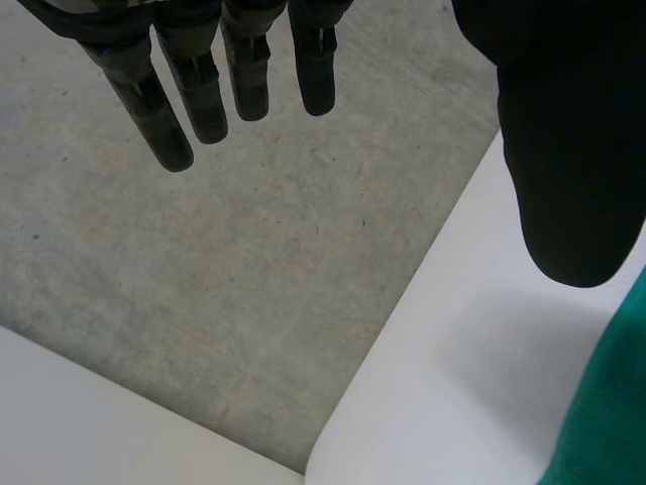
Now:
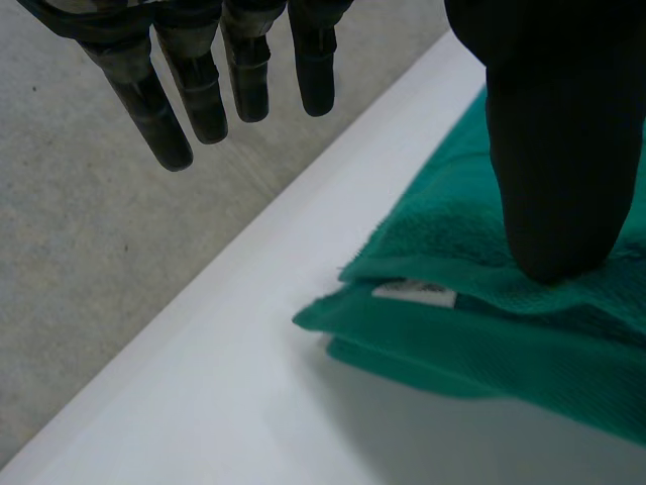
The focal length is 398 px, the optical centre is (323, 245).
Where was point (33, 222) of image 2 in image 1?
[281, 218]
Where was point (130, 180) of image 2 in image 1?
[352, 154]
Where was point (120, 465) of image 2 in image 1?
[500, 422]
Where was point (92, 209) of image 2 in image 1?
[326, 192]
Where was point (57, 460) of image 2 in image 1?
[384, 432]
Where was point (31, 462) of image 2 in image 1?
[347, 438]
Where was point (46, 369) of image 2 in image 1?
[323, 354]
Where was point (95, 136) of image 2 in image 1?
[312, 121]
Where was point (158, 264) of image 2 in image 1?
[397, 232]
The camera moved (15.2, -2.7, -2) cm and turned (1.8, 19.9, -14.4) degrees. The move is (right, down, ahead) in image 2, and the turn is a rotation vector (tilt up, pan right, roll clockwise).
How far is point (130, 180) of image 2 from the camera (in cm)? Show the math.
In image 1: (352, 154)
Lens distortion: small
Without the rotation = (352, 154) rotated by (-1.8, -19.9, 14.4) degrees = (234, 157)
Parallax in x = 234 - 130 = 104 px
Pixels from centre = 234 - 323 = -89 px
Depth = (focal length * move right - pixels from centre * move ahead) / parallax = (398 * 15.2 - (-89) * (-2)) / 104 = (6049.6 - 178) / 104 = 5871.6 / 104 = 56.5 cm
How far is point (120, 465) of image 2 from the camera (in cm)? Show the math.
In image 1: (500, 422)
Lens distortion: small
Without the rotation = (500, 422) rotated by (-1.8, -19.9, 14.4) degrees = (307, 444)
Parallax in x = 307 - 120 = 187 px
Pixels from centre = 307 - 323 = -16 px
Depth = (focal length * move right - pixels from centre * move ahead) / parallax = (398 * 15.2 - (-16) * (-2)) / 187 = (6049.6 - 32) / 187 = 6017.6 / 187 = 32.2 cm
